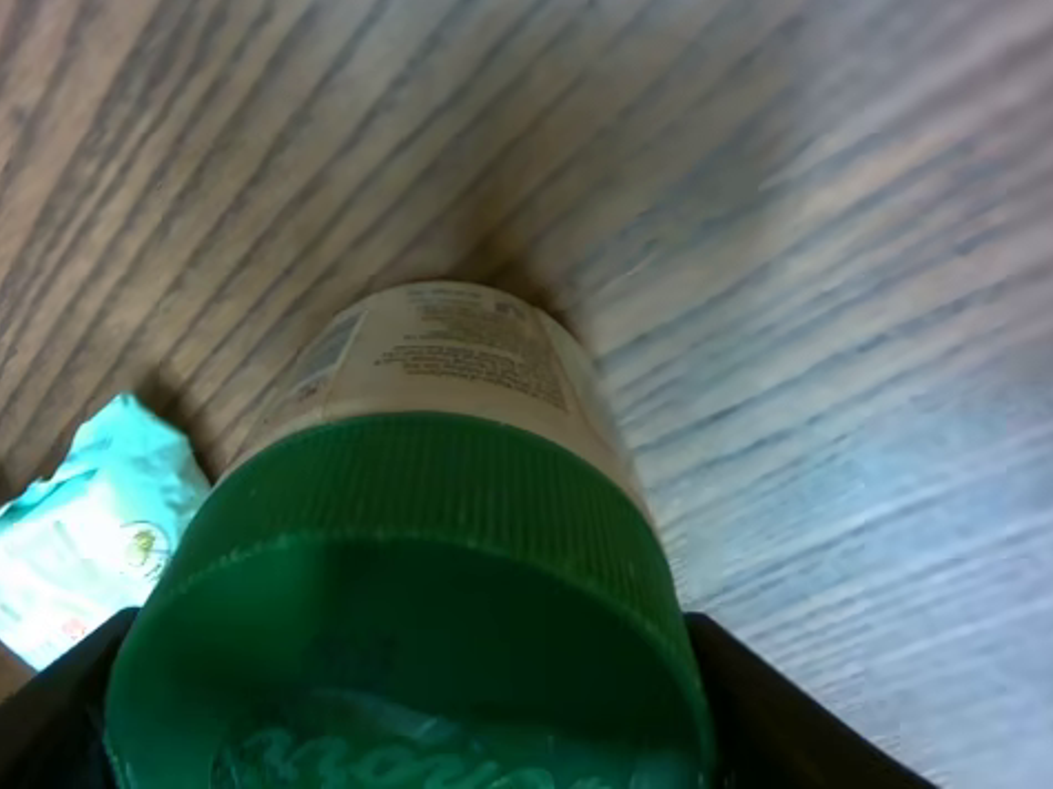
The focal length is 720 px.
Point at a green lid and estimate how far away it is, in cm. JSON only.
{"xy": [417, 566], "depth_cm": 6.2}
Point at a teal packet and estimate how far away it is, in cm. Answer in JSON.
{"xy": [52, 564], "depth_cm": 14.9}
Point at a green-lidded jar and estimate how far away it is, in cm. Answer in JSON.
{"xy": [406, 632], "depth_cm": 6.5}
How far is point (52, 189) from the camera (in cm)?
15.0
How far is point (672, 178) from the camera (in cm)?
12.8
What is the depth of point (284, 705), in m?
0.069
